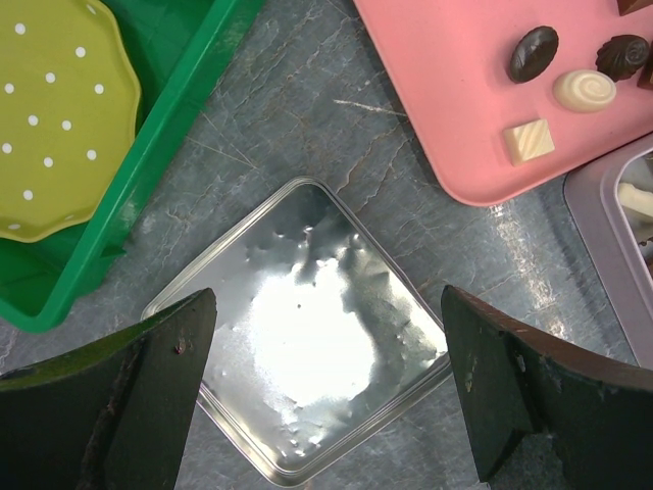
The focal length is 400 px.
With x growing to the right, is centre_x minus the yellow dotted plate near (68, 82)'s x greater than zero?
yes
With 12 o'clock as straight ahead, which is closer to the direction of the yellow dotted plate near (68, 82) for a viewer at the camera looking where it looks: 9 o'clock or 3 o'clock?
9 o'clock
